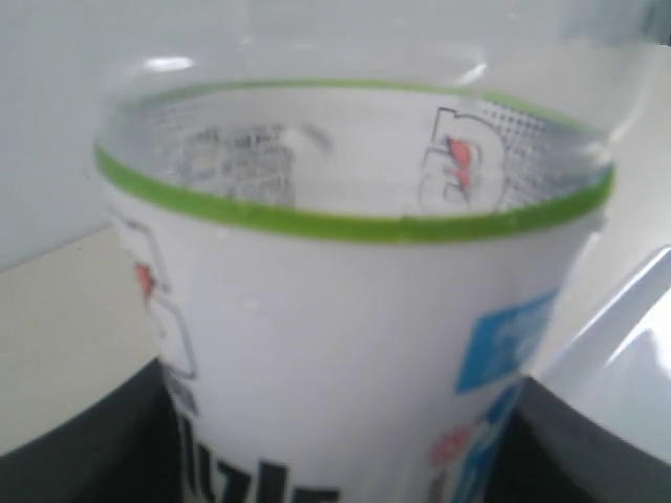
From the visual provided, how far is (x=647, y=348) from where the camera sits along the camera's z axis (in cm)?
25.6

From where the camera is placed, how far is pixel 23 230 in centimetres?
34.3

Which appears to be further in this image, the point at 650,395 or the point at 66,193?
the point at 66,193

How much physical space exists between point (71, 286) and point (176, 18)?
0.629ft

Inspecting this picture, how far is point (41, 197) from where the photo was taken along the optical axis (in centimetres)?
34.3

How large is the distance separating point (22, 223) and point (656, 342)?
378 mm

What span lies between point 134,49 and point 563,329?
1.028ft

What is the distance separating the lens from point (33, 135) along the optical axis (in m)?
0.325

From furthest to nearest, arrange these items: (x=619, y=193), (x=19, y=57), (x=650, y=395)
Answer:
1. (x=619, y=193)
2. (x=19, y=57)
3. (x=650, y=395)

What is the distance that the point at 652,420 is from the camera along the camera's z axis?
8.69 inches

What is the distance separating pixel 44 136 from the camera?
329 millimetres

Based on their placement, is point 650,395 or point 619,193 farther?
point 619,193

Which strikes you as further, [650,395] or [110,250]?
[110,250]

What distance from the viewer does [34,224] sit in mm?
346

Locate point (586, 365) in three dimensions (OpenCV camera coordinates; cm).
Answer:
(12.0, 6.5, 24.8)

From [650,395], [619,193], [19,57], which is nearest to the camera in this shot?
[650,395]

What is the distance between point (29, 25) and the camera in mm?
299

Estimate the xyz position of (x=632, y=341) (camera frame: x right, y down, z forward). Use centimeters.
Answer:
(15.0, 5.7, 26.1)

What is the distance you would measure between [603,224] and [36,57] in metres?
0.372

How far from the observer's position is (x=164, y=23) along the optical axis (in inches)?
13.84

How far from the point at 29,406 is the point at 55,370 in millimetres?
23

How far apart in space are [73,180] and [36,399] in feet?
0.514

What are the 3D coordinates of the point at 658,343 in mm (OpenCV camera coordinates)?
(161, 57, 259)
